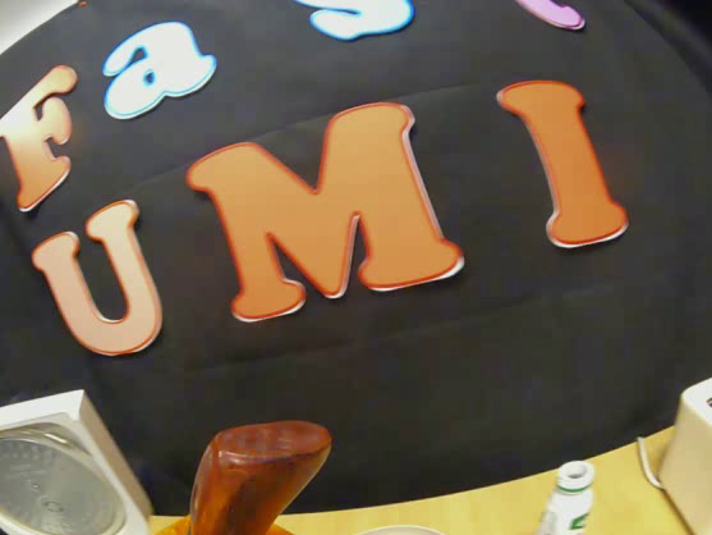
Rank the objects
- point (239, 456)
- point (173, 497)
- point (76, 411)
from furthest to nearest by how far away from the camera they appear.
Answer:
point (173, 497), point (76, 411), point (239, 456)

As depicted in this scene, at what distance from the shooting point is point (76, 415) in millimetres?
270

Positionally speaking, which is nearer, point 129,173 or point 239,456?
point 239,456

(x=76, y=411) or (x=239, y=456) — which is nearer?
(x=239, y=456)

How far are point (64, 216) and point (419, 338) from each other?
2.282 feet

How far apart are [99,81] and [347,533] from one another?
3.368ft

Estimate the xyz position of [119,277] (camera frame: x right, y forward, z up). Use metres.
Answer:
(-0.416, 0.641, -0.009)

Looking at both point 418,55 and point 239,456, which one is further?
point 418,55

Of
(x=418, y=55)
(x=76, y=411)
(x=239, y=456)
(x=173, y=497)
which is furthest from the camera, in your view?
(x=173, y=497)

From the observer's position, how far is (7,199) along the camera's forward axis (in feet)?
2.123

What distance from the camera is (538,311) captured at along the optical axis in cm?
60.7

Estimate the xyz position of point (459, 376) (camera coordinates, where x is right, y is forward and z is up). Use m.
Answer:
(0.174, 0.623, -0.185)

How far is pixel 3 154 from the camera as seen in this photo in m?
0.641

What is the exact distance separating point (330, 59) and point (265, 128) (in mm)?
179

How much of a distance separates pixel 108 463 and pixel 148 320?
1.301 ft

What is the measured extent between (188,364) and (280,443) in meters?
0.648

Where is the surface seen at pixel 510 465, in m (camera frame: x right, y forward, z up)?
(0.309, 0.623, -0.366)

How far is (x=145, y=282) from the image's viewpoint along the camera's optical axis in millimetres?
641

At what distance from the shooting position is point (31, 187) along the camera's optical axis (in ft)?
2.097

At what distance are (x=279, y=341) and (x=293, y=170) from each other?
308 millimetres

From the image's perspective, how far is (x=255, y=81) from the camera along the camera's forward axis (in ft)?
1.999

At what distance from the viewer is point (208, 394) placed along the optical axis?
65.4cm

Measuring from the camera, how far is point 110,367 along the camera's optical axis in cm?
65.9
